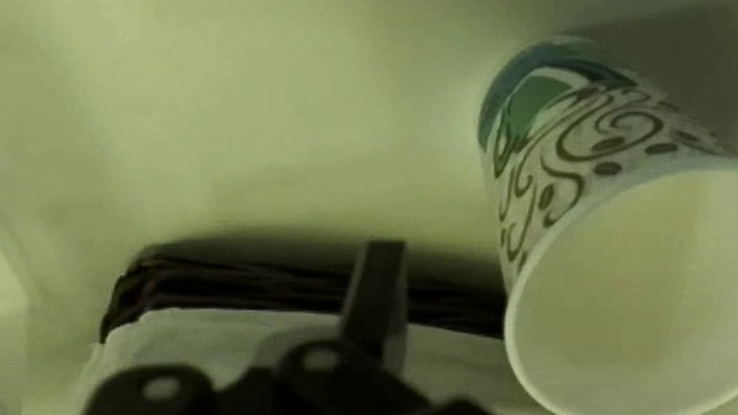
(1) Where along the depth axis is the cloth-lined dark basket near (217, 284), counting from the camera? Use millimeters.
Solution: The cloth-lined dark basket near (217, 284) sits about 318 mm away.
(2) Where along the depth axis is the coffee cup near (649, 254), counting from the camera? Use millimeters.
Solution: The coffee cup near (649, 254) sits about 246 mm away.
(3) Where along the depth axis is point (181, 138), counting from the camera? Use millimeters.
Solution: Point (181, 138) sits about 310 mm away.
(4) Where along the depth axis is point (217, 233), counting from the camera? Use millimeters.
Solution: Point (217, 233) sits about 334 mm away.
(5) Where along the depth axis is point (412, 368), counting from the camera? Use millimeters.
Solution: Point (412, 368) sits about 296 mm away.
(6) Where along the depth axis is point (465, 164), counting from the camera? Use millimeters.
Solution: Point (465, 164) sits about 327 mm away.
